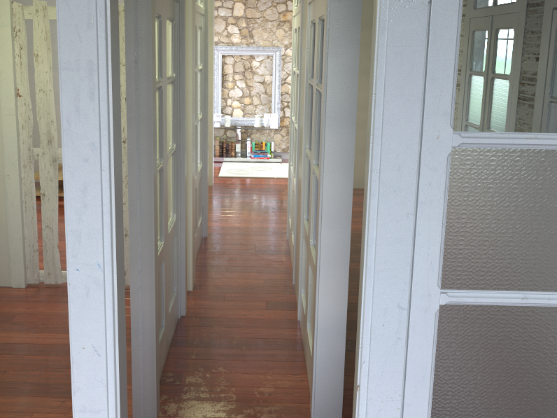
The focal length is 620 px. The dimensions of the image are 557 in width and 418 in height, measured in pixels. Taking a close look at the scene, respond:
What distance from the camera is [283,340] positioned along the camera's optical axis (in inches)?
157

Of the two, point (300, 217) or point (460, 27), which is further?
point (300, 217)

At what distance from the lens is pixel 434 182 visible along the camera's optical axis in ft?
5.34

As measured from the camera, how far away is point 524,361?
178cm

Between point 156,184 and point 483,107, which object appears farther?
point 156,184

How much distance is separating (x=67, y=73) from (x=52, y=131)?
10.2ft

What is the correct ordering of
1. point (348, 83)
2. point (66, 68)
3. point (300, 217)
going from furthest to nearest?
point (300, 217) → point (348, 83) → point (66, 68)

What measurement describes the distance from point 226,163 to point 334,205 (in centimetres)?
681

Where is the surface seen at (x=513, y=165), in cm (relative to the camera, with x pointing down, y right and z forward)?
(-11, 61, 164)

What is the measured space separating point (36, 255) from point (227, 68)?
5808mm

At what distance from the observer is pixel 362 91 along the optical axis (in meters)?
7.88

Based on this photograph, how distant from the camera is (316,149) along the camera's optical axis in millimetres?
3365

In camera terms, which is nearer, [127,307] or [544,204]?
[544,204]

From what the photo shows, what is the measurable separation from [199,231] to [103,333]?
387cm

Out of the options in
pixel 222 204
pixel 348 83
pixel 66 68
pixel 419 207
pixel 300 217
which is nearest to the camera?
pixel 66 68

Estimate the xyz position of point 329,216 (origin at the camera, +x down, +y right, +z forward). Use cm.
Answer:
(3, 24, 288)

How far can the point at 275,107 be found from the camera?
9.84m

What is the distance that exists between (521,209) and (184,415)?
7.01 feet

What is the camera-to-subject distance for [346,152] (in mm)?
2806

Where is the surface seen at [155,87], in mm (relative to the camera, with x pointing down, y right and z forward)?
(-558, -563, 2788)

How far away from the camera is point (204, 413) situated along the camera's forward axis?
320 cm

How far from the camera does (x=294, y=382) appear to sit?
351 centimetres

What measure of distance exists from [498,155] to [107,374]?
1210mm
